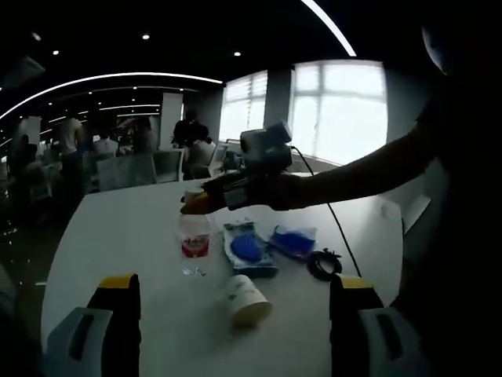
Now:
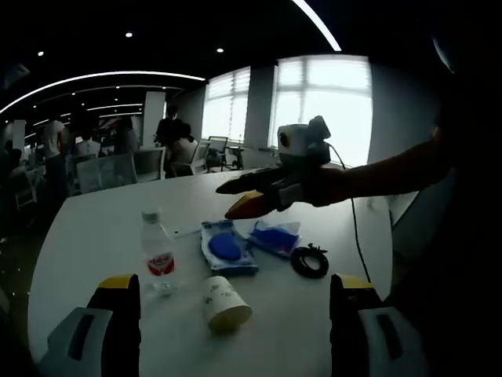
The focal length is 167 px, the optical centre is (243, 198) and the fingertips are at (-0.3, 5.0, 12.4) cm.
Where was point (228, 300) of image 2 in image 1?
[250, 296]
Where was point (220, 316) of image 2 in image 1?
[243, 311]
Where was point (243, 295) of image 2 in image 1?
[264, 293]
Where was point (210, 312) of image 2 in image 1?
[234, 307]
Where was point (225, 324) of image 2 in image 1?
[246, 319]
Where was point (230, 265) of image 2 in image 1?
[252, 266]
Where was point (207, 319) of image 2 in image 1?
[231, 313]
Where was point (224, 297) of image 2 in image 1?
[247, 294]
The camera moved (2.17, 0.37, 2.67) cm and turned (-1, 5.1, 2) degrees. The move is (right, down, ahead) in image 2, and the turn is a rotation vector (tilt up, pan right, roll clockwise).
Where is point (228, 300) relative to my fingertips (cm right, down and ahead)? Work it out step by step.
Same point in image 1: (250, 296)
Lens distortion: too large to triangulate
Depth ≈ 21.9 cm
Right of the camera ≈ -2.3 cm
Down from the camera ≈ 15.5 cm
Offset = (right, down, depth) − fingertips = (-2.3, 15.5, 21.9) − (-0.3, 5.0, 12.4) = (-2.0, 10.5, 9.5) cm
If I closed now, would that point be between the fingertips? no
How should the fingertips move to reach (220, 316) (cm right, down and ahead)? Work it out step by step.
Same point in image 1: (243, 311)
Lens distortion: too large to triangulate
Depth ≈ 20.0 cm
Right of the camera ≈ -3.4 cm
Down from the camera ≈ 17.6 cm
Offset = (right, down, depth) − fingertips = (-3.4, 17.6, 20.0) − (-0.3, 5.0, 12.4) = (-3.1, 12.6, 7.6) cm
If I closed now, would that point be between the fingertips? no
